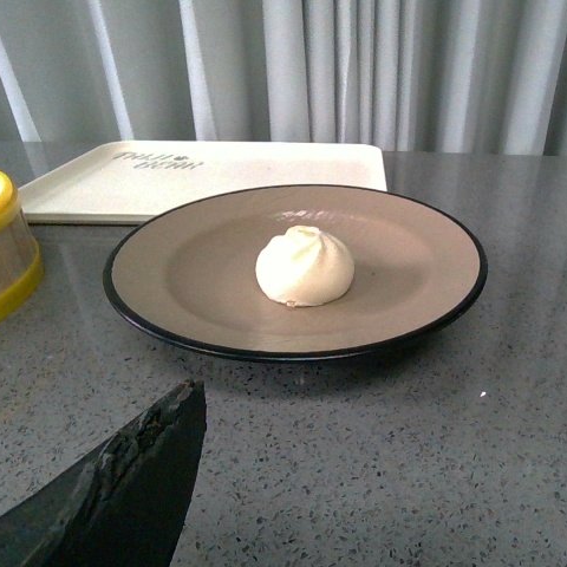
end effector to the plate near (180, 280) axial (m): 0.175
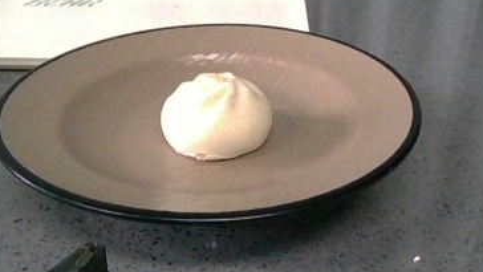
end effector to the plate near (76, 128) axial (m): 0.179
